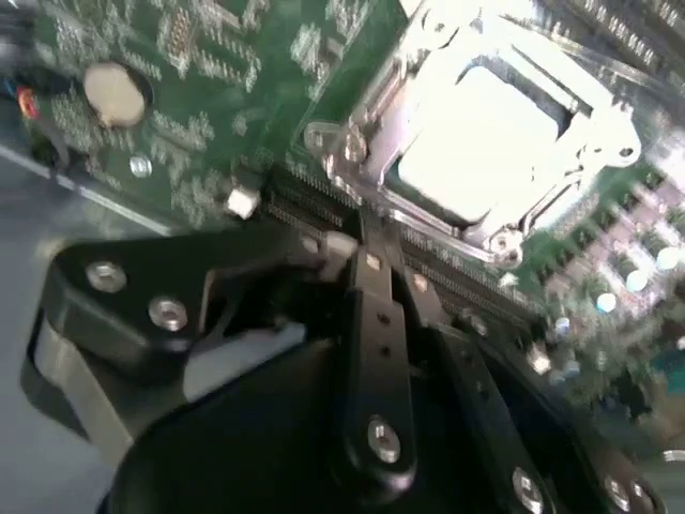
The Euclidean distance from the spot at pixel (132, 290) to the cpu cover seen at (599, 145) measures 15 cm.
The Euclidean distance from the spot at pixel (569, 194) to the spot at pixel (469, 499) measures 13 cm.
The Euclidean distance from the spot at pixel (152, 144) to the spot at pixel (471, 231) measures 13 cm.
The Euclidean distance from the spot at pixel (390, 198) to the spot at pixel (607, 314) measures 12 cm.
The depth of the cpu cover seen at (599, 145) is 14 cm.
